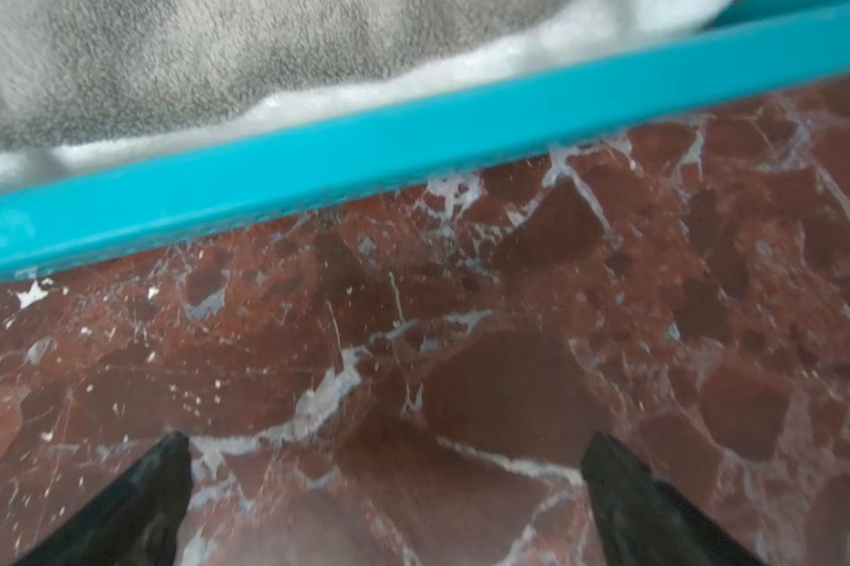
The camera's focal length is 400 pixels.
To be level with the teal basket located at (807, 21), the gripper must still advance 3.4 cm.
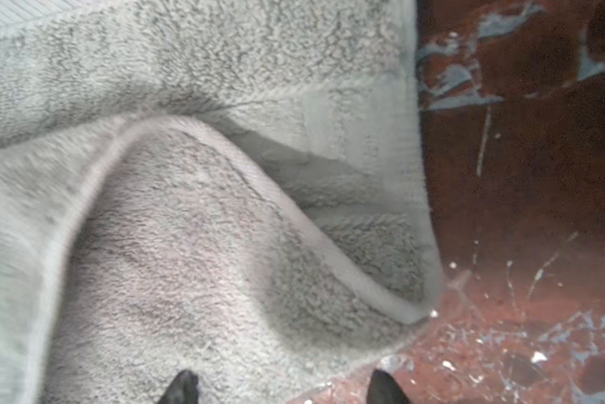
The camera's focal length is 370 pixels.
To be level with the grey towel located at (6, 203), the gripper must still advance 4.3 cm.
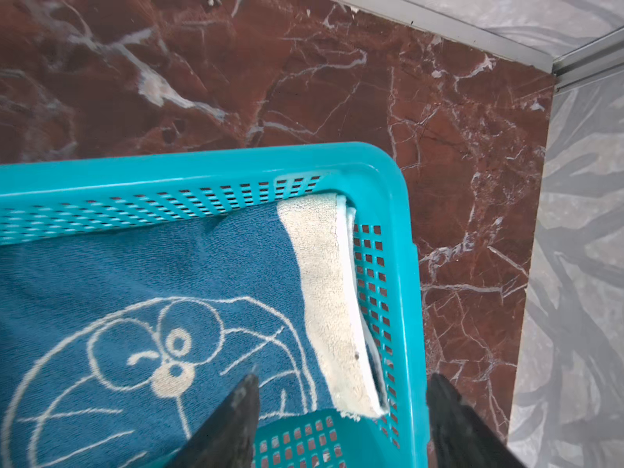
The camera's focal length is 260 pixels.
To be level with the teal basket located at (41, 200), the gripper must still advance 4.7 cm.
